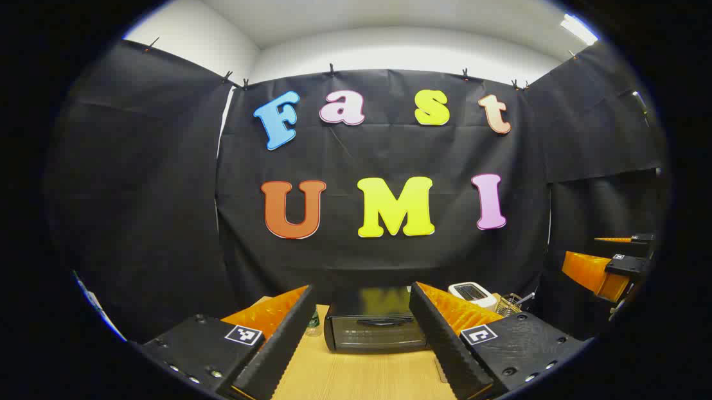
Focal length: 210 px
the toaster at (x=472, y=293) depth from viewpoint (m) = 0.51
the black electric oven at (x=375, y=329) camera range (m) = 0.42
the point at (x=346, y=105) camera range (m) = 0.91
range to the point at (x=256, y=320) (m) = 0.08
